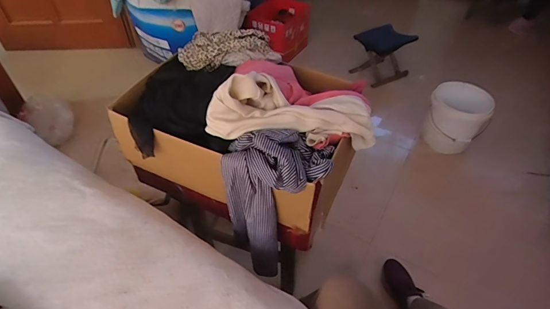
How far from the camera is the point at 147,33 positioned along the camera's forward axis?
1.69 m

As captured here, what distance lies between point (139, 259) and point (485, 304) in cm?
125.2

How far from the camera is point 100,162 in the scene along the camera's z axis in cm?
113.2

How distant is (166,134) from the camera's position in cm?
63.6

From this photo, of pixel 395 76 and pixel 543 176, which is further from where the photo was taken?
pixel 395 76

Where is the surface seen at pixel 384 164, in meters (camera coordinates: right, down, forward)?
(0.492, 0.045, 1.526)

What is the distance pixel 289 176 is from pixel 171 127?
26.0 cm

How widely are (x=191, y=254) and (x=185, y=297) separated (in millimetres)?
75

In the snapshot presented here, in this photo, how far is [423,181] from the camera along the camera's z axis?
1.51m

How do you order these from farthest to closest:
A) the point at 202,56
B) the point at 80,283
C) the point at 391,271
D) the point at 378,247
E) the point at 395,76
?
the point at 395,76
the point at 378,247
the point at 391,271
the point at 202,56
the point at 80,283

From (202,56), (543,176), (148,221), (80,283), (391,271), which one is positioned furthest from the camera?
(543,176)

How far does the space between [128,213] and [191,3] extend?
1265mm

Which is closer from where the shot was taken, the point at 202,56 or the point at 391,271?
the point at 202,56

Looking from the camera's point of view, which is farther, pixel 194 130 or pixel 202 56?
pixel 202 56

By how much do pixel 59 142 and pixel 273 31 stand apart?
1.21 m

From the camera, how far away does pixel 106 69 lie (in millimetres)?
2207

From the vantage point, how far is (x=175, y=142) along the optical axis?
25.18 inches

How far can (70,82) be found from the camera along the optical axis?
2219mm

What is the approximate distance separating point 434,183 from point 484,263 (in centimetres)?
36.2

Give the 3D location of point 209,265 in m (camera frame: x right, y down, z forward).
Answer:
(-0.111, 0.189, 0.580)

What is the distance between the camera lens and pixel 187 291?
21.16 inches

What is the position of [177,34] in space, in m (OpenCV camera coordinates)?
(-0.470, -0.582, 1.640)

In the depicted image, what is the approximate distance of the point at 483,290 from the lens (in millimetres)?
1251
